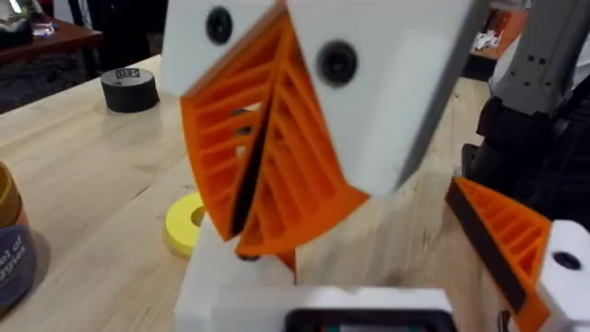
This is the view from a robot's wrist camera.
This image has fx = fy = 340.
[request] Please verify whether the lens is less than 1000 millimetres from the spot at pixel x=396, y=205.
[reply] Yes.
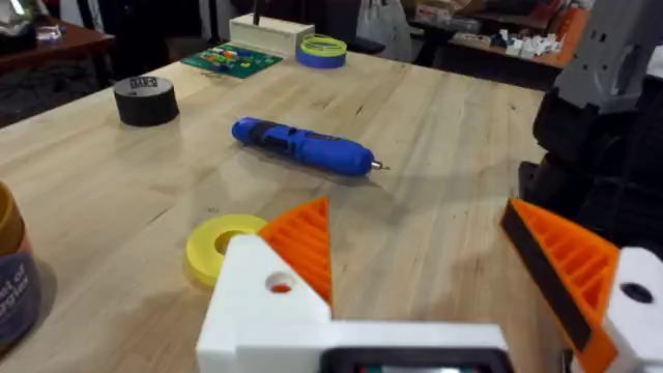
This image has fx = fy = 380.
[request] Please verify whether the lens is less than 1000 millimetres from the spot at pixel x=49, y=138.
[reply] Yes.
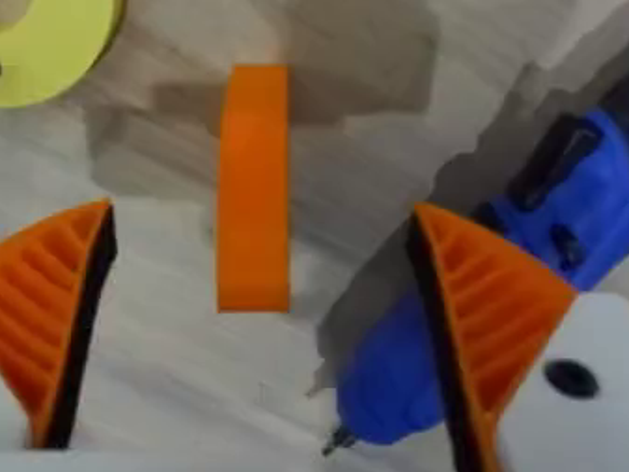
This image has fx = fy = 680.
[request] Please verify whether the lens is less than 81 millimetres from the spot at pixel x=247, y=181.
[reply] No.
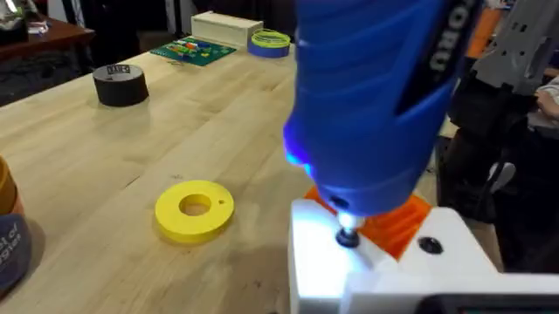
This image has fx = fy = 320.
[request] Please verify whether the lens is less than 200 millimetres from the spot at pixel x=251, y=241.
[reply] No.
